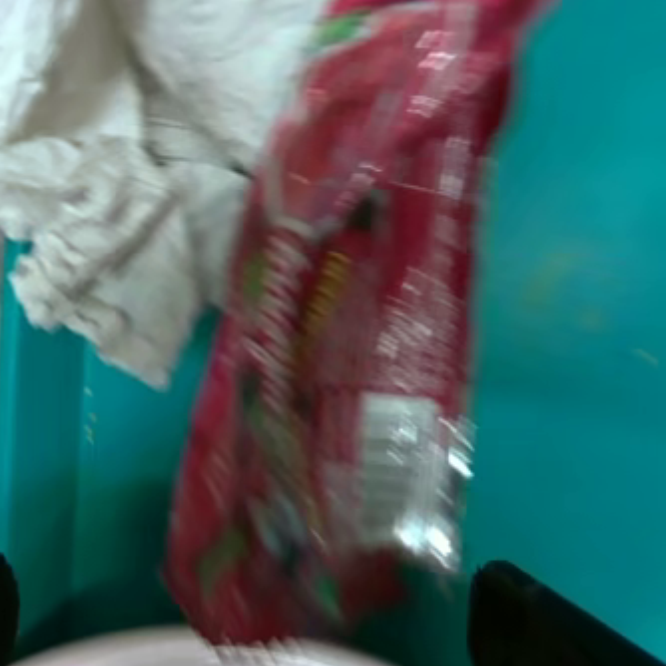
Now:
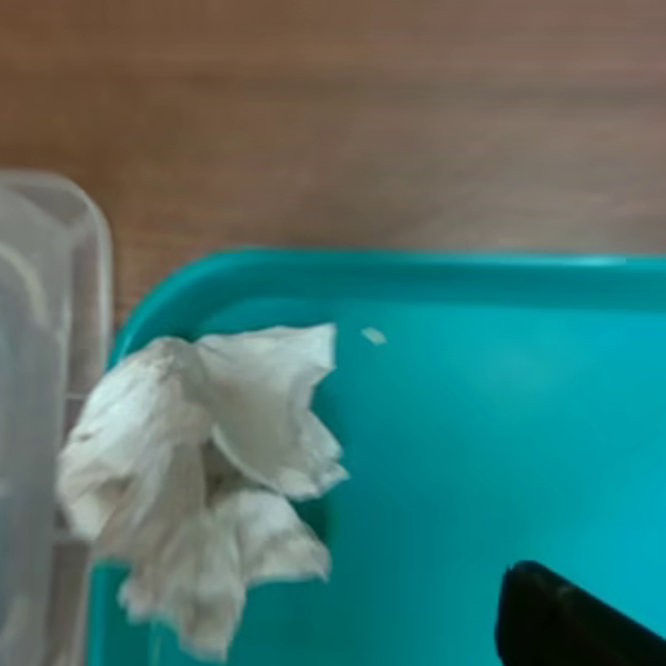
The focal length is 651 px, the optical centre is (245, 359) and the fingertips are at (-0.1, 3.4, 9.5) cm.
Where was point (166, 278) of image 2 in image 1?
out of view
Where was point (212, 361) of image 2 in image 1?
out of view
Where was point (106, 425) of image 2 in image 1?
[0, 48]
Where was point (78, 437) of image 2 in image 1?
out of view
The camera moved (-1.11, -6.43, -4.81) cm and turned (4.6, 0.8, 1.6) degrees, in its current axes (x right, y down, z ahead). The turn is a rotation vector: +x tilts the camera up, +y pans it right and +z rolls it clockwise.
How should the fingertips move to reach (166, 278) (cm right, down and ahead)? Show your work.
Same point in image 1: out of view, so can't triangulate
Estimated depth ≈ 20.1 cm
Right of the camera = (x - centre x) * depth / focal length = (166 - 245) * 20.1 / 651 = -2.4 cm
Down from the camera = (y - centre y) * depth / focal length = (278 - 359) * 20.1 / 651 = -2.5 cm
Offset = (right, down, depth) - fingertips = (-2.4, -2.5, 20.1) - (-0.1, 3.4, 9.5) = (-2.3, -5.9, 10.6) cm
Would the fingertips close on that exact spot? no
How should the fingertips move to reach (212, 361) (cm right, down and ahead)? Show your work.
Same point in image 1: out of view, so can't triangulate
Estimated depth ≈ 17.7 cm
Right of the camera = (x - centre x) * depth / focal length = (212 - 245) * 17.7 / 651 = -0.9 cm
Down from the camera = (y - centre y) * depth / focal length = (361 - 359) * 17.7 / 651 = 0.1 cm
Offset = (right, down, depth) - fingertips = (-0.9, 0.1, 17.7) - (-0.1, 3.4, 9.5) = (-0.8, -3.3, 8.2) cm
Would the fingertips close on that exact spot? no
